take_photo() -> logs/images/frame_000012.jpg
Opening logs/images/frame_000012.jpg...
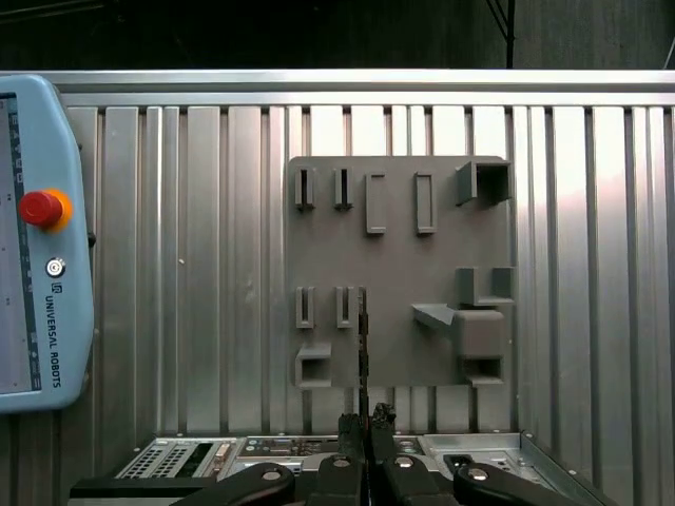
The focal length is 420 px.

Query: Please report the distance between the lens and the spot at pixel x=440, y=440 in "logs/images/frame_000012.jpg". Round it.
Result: 38 centimetres
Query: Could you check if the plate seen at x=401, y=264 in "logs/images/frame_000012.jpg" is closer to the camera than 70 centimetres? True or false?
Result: true
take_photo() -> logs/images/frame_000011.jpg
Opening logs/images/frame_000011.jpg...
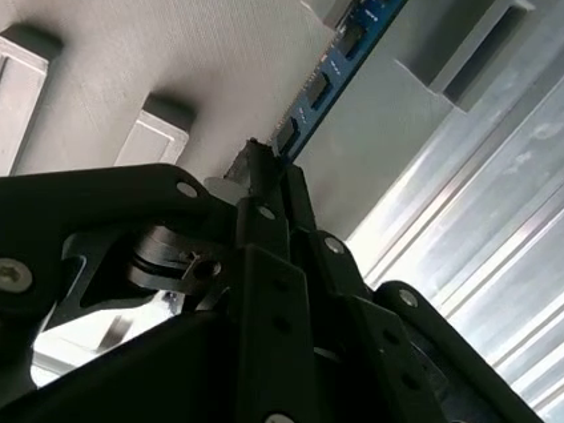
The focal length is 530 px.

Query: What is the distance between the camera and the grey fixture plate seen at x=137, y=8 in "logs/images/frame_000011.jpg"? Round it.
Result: 16 centimetres
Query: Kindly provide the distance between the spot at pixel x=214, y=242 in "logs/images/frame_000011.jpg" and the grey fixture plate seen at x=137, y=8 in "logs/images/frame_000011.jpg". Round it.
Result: 8 centimetres
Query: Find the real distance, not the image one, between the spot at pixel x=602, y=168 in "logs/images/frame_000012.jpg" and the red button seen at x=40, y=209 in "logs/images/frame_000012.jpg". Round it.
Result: 51 centimetres
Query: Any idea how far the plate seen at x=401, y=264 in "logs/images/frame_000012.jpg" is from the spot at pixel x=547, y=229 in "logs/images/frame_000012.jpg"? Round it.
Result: 15 centimetres
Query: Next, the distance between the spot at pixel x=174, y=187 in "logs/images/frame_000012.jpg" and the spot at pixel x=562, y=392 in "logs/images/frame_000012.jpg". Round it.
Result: 42 centimetres
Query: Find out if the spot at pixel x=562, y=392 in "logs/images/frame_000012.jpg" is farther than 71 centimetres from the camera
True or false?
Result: false
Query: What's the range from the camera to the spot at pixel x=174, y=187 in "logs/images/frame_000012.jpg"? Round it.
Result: 40 centimetres
